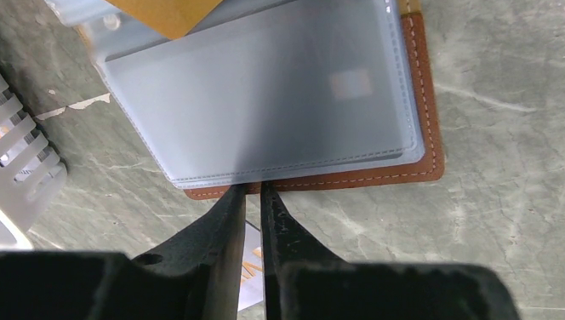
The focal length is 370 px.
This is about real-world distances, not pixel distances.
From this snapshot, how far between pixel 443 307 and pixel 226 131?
0.097 meters

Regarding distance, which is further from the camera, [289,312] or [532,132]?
[532,132]

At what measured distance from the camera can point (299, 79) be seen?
0.104 meters

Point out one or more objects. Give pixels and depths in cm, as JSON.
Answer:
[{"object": "grey card", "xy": [292, 86], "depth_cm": 10.6}, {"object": "brown card holder", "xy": [422, 103], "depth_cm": 10.8}]

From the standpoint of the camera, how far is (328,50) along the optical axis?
0.098 metres

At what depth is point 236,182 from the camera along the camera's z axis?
13.6 cm

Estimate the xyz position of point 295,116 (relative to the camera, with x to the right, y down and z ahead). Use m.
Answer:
(0.004, -0.013, 0.112)

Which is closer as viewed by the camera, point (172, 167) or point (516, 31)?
point (516, 31)

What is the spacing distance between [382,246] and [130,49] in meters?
0.124

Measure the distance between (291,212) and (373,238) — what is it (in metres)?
0.036

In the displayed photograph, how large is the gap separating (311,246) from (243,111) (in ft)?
0.162

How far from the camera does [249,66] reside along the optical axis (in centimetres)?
10.4

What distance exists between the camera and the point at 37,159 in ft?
0.514

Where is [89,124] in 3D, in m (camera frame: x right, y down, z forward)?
(-0.082, -0.015, 0.152)

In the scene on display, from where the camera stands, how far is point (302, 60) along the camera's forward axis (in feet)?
0.330

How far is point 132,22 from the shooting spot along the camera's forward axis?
0.341 ft

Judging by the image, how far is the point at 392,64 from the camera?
0.098m

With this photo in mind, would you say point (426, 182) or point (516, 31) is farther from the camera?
point (426, 182)
